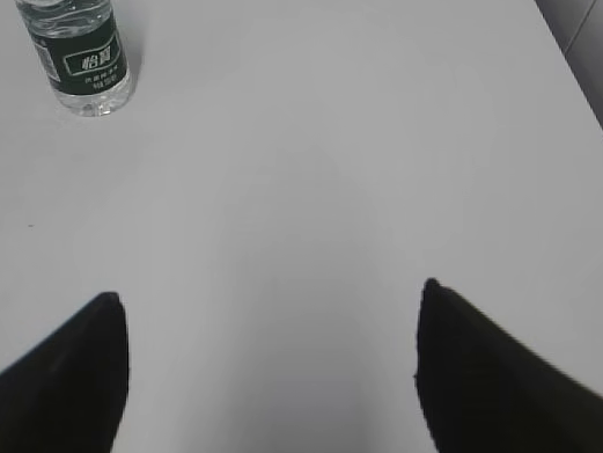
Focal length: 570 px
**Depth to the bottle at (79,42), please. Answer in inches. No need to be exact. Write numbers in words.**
fifteen inches

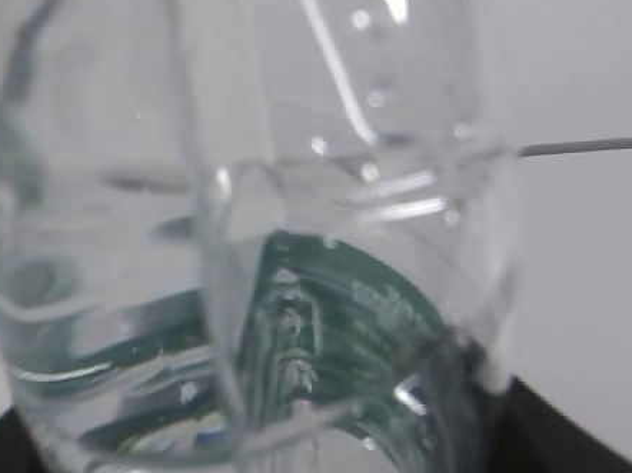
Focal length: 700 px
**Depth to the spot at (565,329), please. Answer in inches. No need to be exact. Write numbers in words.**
fourteen inches

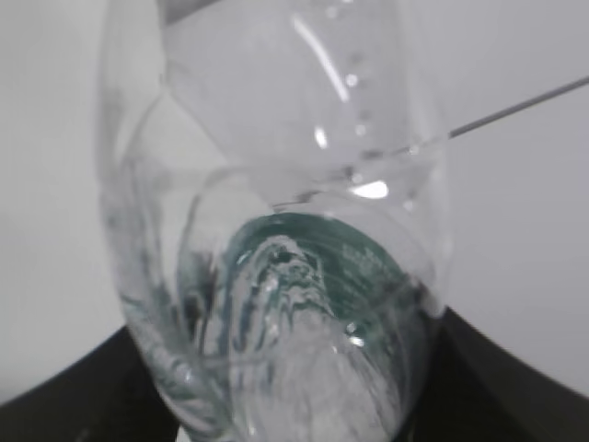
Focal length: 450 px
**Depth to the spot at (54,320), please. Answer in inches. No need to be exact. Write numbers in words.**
eleven inches

